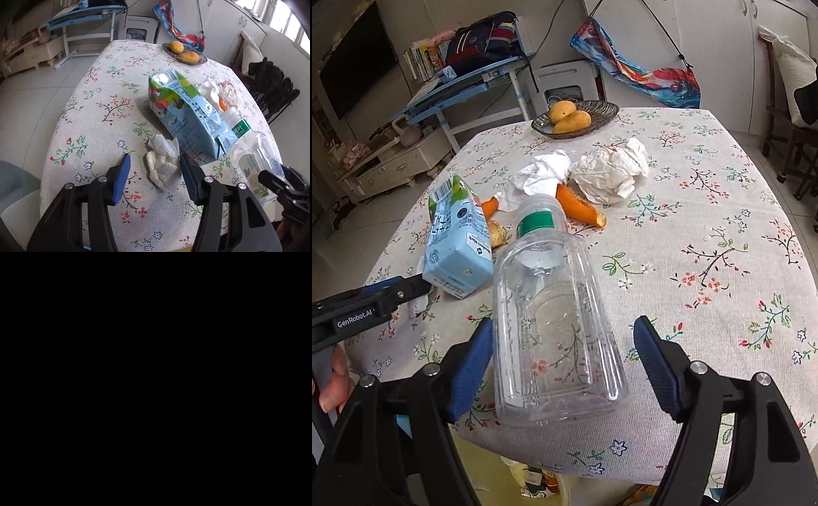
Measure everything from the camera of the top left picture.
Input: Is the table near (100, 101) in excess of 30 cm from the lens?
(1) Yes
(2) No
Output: 2
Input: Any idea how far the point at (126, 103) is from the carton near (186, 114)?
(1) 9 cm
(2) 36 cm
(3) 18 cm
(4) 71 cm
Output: 1
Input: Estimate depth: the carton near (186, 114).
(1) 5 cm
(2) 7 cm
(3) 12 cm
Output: 3
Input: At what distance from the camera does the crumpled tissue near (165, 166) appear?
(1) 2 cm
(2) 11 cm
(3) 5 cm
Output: 2
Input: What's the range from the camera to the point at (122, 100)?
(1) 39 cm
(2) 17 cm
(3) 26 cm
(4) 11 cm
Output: 2
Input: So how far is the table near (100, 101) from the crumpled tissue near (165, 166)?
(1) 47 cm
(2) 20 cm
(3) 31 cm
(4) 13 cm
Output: 4
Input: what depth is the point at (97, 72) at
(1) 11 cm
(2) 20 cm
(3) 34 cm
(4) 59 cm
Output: 2
